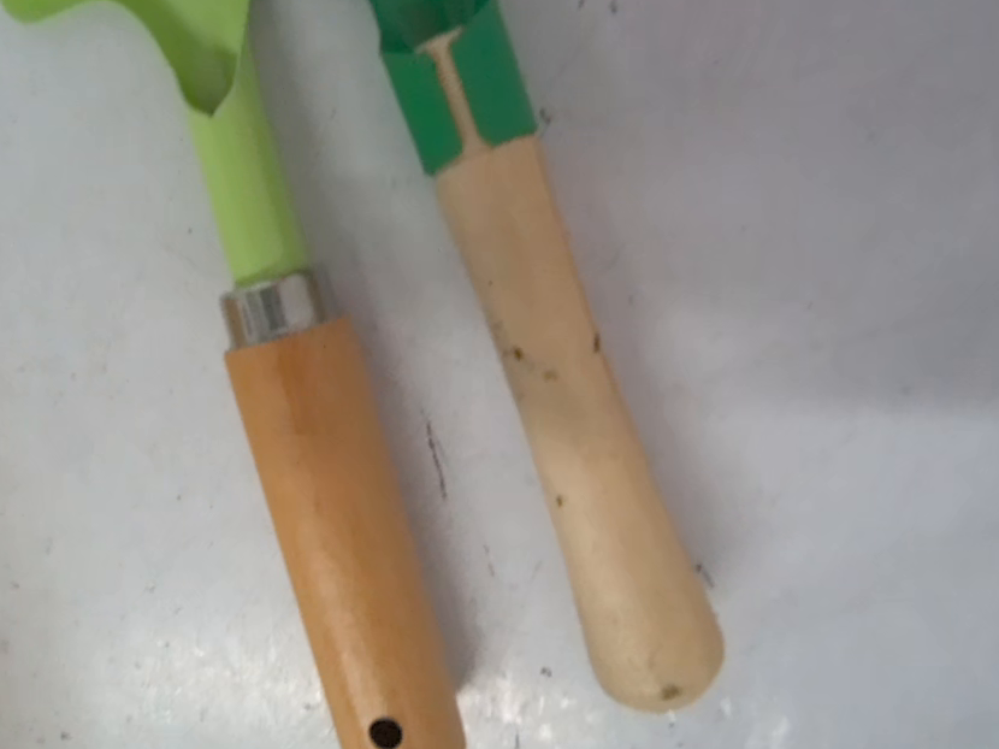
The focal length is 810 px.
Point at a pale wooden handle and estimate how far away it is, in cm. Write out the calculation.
Location: (585, 438)
Endpoints: (439, 41), (677, 707)
Apparent size = √((677 - 439)² + (707 - 41)²) = 707 px
Physical size ≈ 10.1 cm
Distance = focal length × physical size / apparent size = 810 × 10.1 / 707 = 11.6 cm
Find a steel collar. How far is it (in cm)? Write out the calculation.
Location: (278, 308)
Endpoints: (227, 323), (324, 294)
Apparent size = √((324 - 227)² + (323 - 294)²) = 101 px
Physical size ≈ 1.6 cm
Distance = focal length × physical size / apparent size = 810 × 1.6 / 101 = 12.8 cm
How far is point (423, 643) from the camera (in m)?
0.139
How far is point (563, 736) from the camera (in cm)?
15.8
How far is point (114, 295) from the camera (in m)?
0.154
